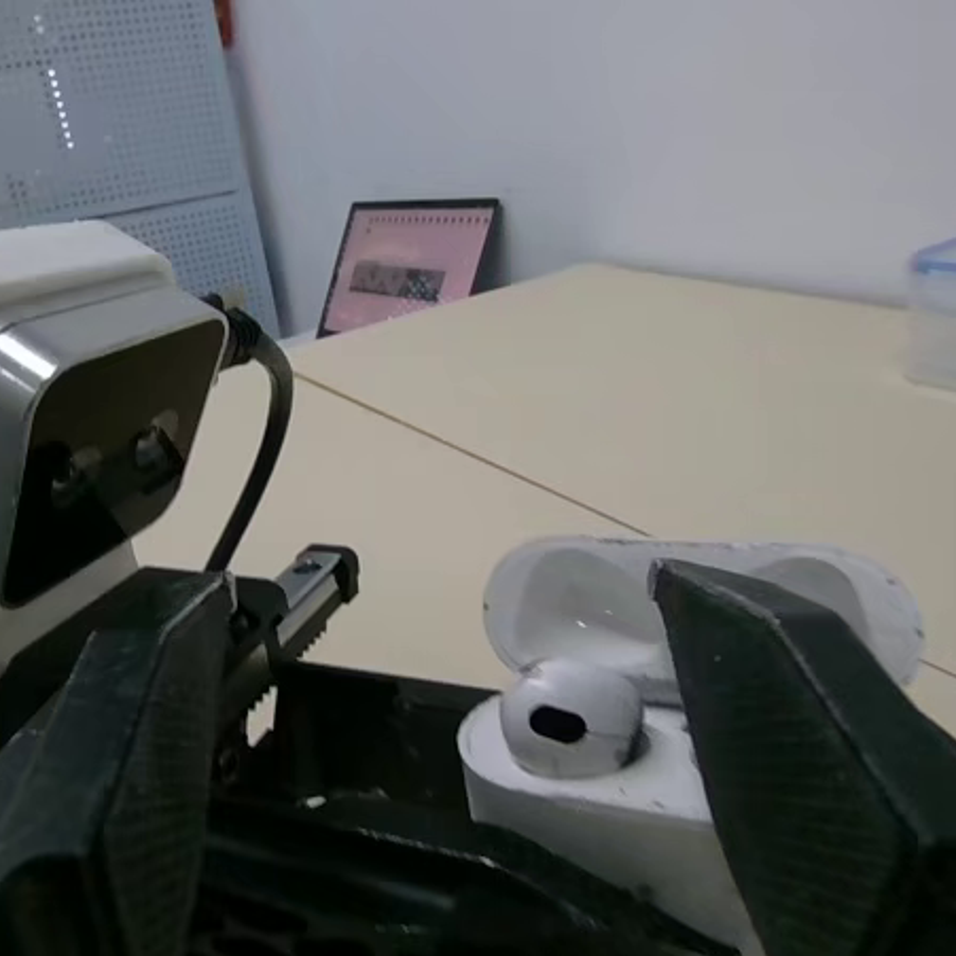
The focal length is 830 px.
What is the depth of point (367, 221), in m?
1.053
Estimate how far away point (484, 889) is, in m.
0.092
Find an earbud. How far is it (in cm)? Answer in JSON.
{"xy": [571, 715], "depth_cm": 9.7}
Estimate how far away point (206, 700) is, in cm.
9.0
